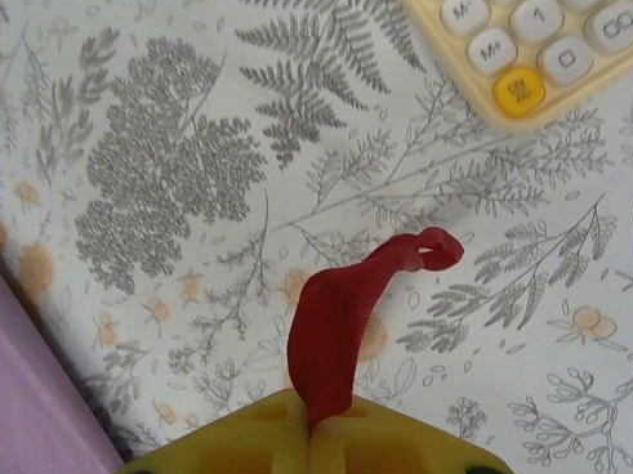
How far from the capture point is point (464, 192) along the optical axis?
0.229 meters

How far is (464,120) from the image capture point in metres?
0.222

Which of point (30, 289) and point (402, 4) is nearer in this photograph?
point (402, 4)

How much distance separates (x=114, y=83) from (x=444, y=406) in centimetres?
24.8

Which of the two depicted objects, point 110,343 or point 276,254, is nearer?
point 276,254

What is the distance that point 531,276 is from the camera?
0.745 feet

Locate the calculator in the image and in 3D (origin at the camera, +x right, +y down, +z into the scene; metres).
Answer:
[558,3], at (0.088, -0.085, 0.180)

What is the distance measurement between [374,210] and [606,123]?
10.4 cm

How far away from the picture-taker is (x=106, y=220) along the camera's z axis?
300mm

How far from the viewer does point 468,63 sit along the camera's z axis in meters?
0.197

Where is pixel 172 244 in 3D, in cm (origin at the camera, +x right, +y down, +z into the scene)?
(-8.3, 0.4, 28.7)

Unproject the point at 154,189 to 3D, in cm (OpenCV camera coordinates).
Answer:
(-9.3, -2.7, 28.4)

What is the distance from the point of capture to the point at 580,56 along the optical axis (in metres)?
0.182

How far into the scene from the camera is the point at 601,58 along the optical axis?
180 millimetres

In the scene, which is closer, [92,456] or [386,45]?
[386,45]

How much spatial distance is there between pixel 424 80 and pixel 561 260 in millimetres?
99

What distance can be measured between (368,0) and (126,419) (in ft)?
0.952

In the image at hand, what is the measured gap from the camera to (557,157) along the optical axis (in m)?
0.213
